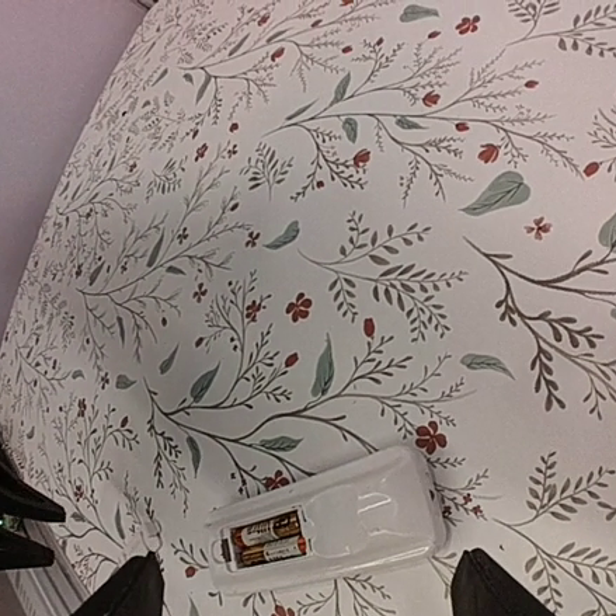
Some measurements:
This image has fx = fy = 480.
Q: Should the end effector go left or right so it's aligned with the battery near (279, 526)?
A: For alignment with the battery near (279, 526), the direction of travel is left.
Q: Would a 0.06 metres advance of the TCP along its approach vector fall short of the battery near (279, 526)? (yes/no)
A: Yes
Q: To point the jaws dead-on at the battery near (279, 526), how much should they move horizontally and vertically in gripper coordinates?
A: The alignment correction needed for the battery near (279, 526) in the gripper's frame is 0.010 metres left and 0.082 metres down.
